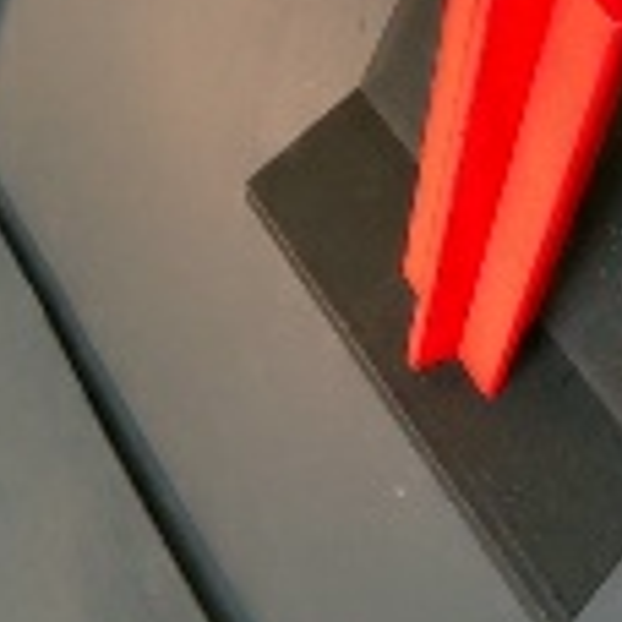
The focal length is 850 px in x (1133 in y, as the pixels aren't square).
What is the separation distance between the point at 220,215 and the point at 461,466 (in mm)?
126

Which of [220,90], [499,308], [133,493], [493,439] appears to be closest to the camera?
[499,308]

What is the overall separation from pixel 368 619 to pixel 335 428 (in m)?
0.05

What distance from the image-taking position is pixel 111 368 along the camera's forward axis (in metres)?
0.34

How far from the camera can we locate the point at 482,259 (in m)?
0.18

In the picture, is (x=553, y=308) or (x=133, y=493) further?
(x=133, y=493)

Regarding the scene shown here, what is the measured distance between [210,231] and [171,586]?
0.10 meters

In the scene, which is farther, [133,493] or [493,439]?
[133,493]

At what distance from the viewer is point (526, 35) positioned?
0.13m

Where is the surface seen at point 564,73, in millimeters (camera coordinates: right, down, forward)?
(41, -29, 133)

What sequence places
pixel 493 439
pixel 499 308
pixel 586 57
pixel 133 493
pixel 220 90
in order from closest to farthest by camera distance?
pixel 586 57, pixel 499 308, pixel 493 439, pixel 220 90, pixel 133 493

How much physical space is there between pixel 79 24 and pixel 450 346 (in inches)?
7.80

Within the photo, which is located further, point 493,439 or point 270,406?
point 270,406

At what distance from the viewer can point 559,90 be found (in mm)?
136

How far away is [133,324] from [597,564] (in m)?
0.20

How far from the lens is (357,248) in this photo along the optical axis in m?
0.23

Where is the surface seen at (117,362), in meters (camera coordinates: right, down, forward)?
(-0.073, 0.015, 0.342)

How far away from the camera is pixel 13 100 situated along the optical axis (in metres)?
0.37

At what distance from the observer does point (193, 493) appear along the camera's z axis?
1.053ft

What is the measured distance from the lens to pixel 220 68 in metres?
0.29

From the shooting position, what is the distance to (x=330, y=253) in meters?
0.23

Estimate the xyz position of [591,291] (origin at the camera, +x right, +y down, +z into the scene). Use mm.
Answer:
(70, -3, 204)

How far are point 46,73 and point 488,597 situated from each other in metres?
0.23
